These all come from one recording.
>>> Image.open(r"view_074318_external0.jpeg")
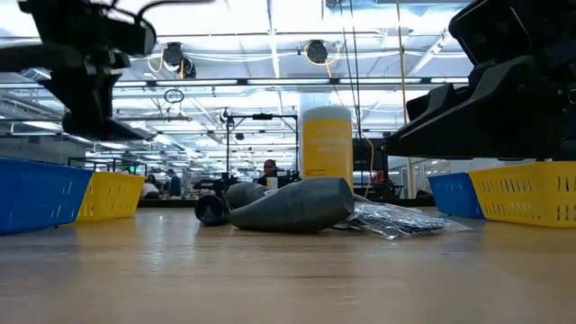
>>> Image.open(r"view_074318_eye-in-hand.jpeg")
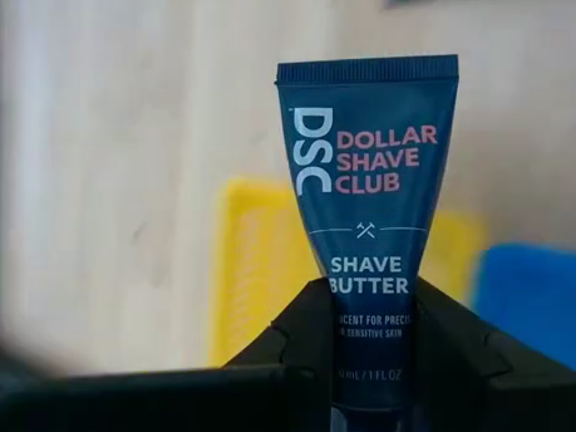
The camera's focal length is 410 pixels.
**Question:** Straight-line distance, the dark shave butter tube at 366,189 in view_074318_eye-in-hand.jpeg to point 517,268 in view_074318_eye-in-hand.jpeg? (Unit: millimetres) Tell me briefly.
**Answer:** ~135 mm

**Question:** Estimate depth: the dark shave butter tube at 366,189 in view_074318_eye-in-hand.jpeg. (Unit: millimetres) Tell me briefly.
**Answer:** Estimated at 83 mm.

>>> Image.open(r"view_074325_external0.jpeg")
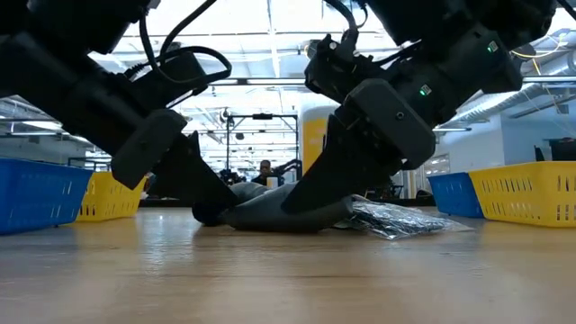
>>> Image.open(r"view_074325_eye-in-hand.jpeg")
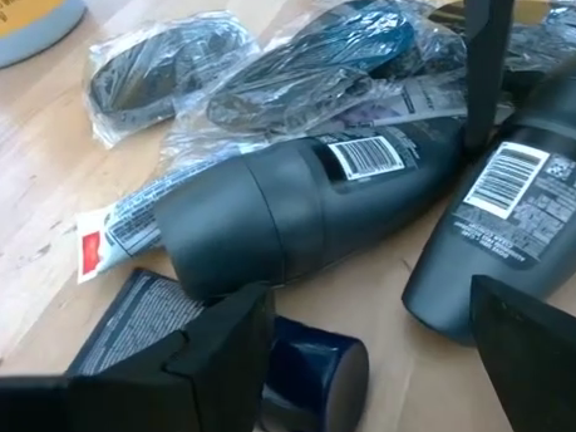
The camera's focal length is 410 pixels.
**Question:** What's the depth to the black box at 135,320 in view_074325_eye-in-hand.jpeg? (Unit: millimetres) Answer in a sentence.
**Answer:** Its depth is about 143 mm.

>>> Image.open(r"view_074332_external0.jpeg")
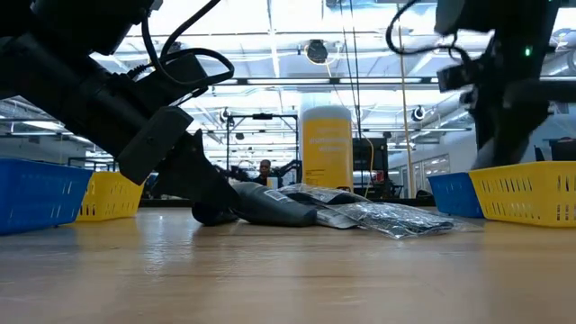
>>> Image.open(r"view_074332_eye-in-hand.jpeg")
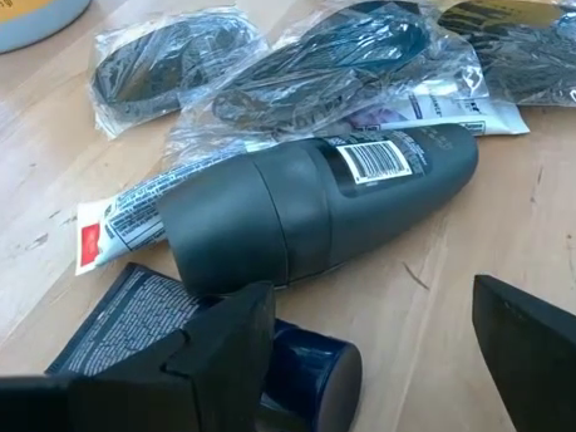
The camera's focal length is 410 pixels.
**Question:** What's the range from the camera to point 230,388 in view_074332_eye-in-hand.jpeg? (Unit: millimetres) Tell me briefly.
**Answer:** Estimated at 76 mm.

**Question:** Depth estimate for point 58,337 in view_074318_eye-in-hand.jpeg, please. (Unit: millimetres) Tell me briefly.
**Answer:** Roughly 362 mm.

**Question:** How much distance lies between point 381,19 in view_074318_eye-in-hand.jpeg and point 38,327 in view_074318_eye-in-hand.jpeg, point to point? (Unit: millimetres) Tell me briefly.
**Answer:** About 370 mm.

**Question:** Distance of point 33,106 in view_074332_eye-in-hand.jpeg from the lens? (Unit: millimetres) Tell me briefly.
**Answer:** 257 mm or so.

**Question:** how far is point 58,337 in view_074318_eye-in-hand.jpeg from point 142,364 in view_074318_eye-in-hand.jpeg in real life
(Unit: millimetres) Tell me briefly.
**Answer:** Estimated: 96 mm.

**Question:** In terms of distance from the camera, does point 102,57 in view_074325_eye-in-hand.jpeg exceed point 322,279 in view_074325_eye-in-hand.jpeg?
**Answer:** Yes.

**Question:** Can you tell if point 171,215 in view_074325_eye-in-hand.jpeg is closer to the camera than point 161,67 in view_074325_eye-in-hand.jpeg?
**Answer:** Yes.

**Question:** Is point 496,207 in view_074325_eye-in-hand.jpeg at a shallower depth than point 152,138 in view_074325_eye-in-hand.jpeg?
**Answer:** Yes.

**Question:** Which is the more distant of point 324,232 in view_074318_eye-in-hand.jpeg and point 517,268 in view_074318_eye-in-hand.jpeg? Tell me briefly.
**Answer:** Looks like point 517,268 in view_074318_eye-in-hand.jpeg.

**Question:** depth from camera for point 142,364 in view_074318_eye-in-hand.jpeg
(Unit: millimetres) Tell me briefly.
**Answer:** Looks like 316 mm.

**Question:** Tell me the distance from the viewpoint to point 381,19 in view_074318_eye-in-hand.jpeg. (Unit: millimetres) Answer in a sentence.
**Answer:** I'd say 194 mm.

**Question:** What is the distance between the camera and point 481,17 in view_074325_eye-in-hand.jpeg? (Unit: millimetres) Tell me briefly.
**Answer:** Depth: 113 mm.

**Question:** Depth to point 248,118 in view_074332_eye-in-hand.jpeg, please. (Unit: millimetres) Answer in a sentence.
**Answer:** It's about 175 mm away.

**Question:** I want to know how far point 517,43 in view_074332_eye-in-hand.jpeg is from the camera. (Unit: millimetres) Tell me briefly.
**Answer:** Somewhere near 171 mm.

